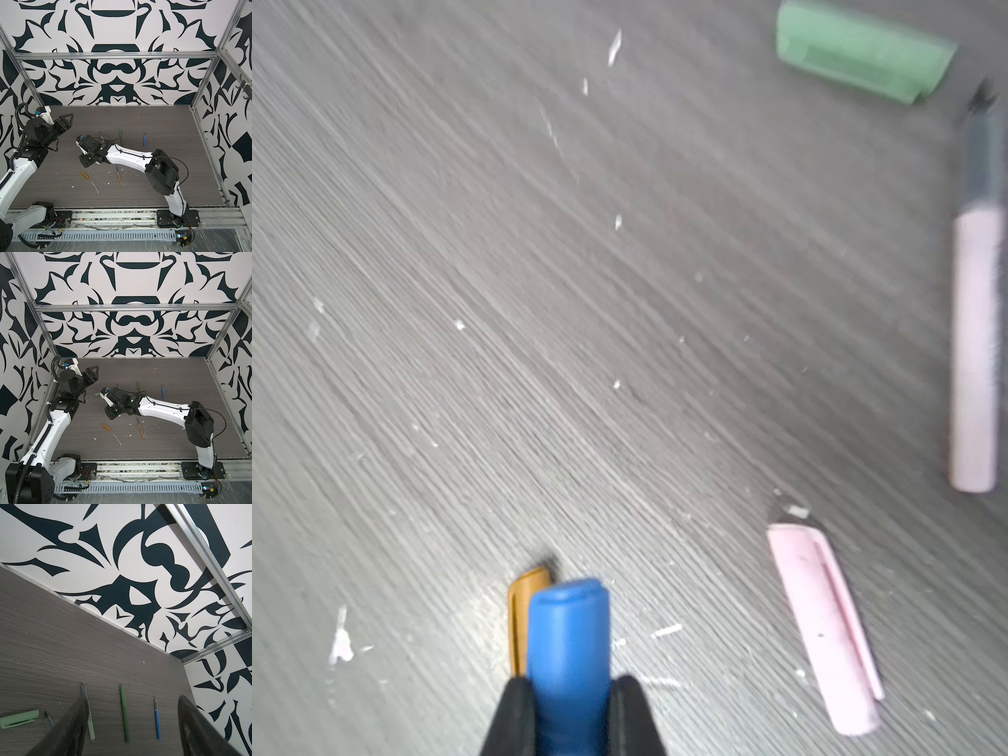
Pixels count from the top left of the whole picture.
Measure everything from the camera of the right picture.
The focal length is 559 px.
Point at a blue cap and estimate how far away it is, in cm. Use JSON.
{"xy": [570, 630], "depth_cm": 8.4}
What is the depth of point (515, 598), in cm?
20.0
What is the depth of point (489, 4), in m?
0.245
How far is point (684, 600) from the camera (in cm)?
19.1
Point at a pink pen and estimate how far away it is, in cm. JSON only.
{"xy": [977, 343], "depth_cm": 17.0}
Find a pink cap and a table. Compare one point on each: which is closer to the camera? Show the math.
Pink cap: pixel (828, 630), depth ≈ 16.9 cm
Table: pixel (412, 225), depth ≈ 24.1 cm
Comparison: 16.9 < 24.1
Closer to the camera: pink cap
